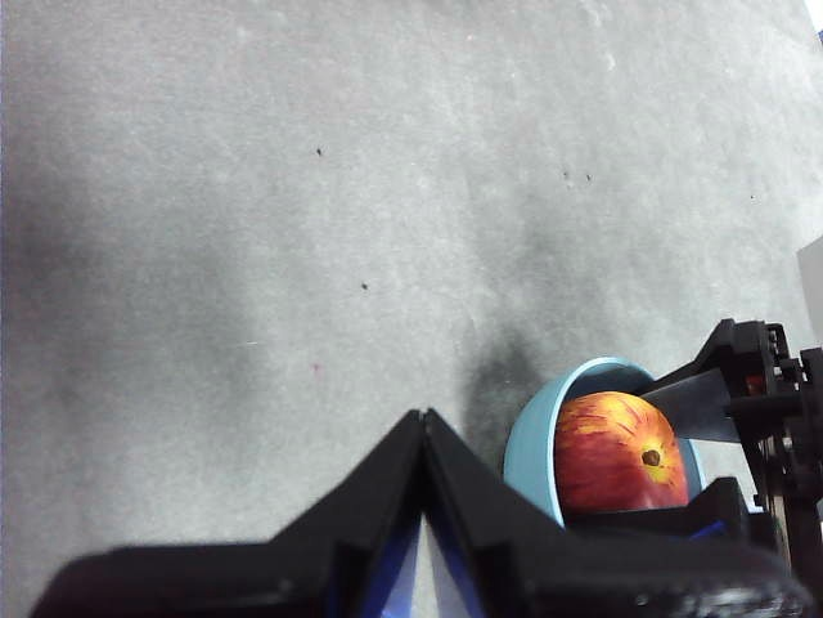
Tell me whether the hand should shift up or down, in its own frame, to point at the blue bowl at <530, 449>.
Down.
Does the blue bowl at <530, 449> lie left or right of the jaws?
Right.
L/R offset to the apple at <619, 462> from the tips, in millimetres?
Right by 87 millimetres.
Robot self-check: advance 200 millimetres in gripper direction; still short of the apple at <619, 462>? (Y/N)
N.
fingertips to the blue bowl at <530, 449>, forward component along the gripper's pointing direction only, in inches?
4.7 inches.
